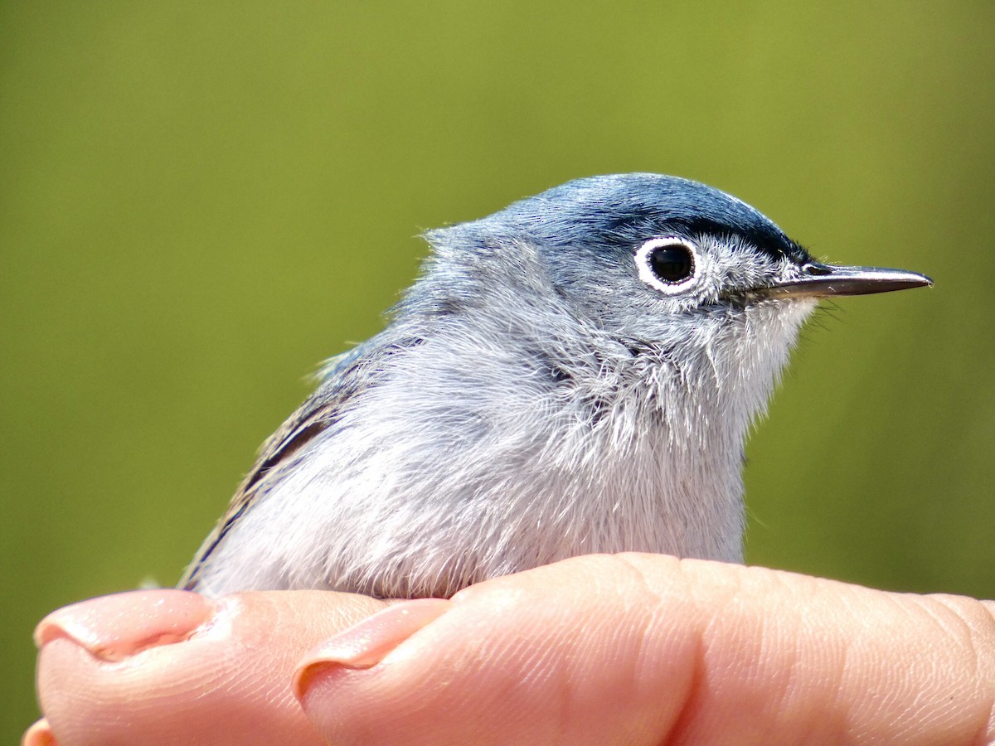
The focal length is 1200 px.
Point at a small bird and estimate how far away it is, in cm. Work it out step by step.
Pixel: (538, 399)
Edges: (180, 585), (920, 274)
Span in the image = √((920 - 180)² + (585 - 274)²) = 803 px
Actual span ≈ 4.8 cm
Distance = focal length · actual span / span in the image = 1200 · 4.8 / 803 = 7.2 cm
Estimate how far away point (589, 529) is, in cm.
6.7
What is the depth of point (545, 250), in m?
0.076
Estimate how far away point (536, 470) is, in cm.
6.7
